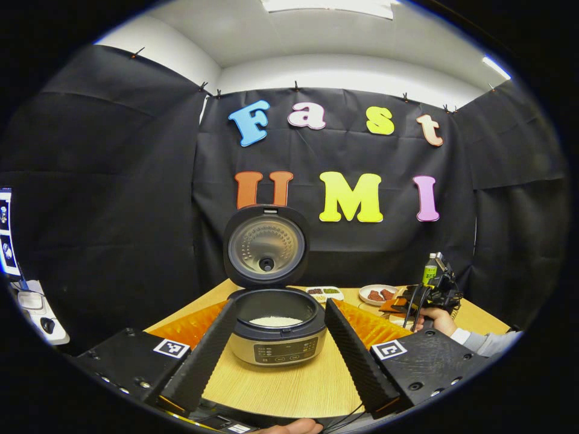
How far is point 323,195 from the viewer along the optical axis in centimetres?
94.4

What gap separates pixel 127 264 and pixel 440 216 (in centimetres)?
157.6

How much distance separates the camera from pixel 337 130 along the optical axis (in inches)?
37.70

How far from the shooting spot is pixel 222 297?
657mm

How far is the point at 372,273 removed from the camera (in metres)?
0.885

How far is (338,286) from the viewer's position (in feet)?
2.939

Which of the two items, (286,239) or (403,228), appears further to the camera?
(403,228)

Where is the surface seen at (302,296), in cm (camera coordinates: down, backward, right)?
(22.4, -44.1, 3.3)

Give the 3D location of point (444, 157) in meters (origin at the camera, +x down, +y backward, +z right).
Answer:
(-0.400, -0.801, 0.906)

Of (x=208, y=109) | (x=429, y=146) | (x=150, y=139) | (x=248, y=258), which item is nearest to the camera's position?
(x=248, y=258)

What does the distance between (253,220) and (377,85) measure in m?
1.393

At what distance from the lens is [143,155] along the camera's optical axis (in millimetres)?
657

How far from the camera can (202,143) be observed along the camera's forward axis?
96.1 cm

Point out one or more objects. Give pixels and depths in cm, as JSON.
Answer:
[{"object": "rice cooker", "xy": [278, 346], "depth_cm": 26.2}, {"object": "small divided dish", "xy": [324, 293], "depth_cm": 72.3}]

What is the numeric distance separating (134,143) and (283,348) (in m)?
1.005

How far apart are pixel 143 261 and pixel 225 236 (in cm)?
60.1

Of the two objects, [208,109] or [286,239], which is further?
[208,109]

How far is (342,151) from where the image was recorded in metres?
0.949
